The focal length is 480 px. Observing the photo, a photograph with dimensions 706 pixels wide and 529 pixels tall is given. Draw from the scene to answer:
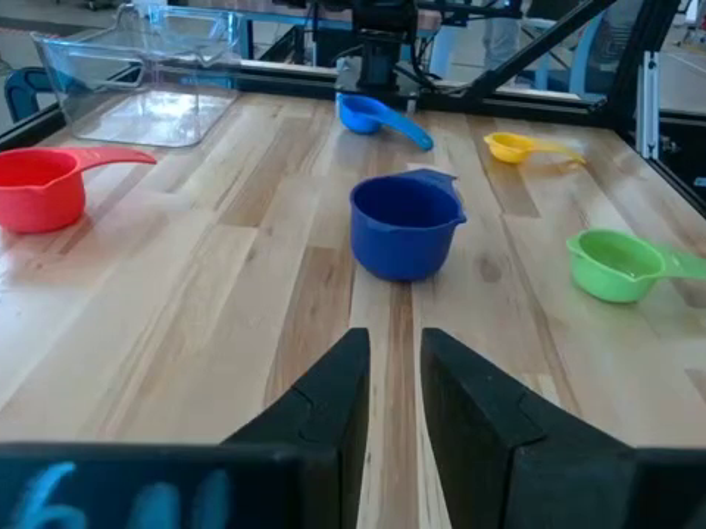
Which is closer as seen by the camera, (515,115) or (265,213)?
(265,213)

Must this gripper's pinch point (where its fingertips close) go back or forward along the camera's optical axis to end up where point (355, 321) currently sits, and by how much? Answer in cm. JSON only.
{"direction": "forward", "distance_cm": 22.5}

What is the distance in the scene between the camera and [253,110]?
0.67 metres

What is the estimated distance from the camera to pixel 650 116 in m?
0.65

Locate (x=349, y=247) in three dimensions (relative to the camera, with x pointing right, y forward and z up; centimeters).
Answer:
(-0.3, 41.0, 1.4)

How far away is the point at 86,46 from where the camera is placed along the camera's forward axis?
1.592ft

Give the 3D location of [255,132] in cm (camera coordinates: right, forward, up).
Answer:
(-12.4, 60.5, 16.7)

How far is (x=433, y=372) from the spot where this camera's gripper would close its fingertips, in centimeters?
1.7

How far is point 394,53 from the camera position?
2.241ft

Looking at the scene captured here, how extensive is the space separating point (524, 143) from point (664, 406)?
1.273 ft

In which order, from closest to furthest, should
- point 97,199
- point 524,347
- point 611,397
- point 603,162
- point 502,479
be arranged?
point 502,479 < point 611,397 < point 524,347 < point 97,199 < point 603,162

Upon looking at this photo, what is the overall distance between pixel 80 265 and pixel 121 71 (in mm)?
256

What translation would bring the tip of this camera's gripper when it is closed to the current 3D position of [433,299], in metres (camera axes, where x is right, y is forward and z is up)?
(0.050, 0.252, -0.006)

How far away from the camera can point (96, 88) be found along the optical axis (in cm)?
52.2

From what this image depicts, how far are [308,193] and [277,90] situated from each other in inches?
13.10

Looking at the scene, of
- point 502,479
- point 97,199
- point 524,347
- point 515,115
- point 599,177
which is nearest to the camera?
point 502,479

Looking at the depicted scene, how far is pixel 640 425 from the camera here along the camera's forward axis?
27.8cm

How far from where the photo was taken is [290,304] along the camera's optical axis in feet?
1.13

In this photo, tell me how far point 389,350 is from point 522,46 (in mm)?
560

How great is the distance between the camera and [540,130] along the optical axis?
0.70m

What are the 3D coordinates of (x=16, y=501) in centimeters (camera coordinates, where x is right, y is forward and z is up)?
(-2.5, 3.6, -1.8)

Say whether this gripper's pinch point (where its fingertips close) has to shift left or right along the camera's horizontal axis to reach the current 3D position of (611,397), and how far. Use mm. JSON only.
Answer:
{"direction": "right", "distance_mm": 151}

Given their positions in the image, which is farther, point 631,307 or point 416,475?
point 631,307

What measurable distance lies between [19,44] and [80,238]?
14.318ft

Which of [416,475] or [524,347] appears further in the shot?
[524,347]

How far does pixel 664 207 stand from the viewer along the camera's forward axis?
522 millimetres

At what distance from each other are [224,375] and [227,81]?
556mm
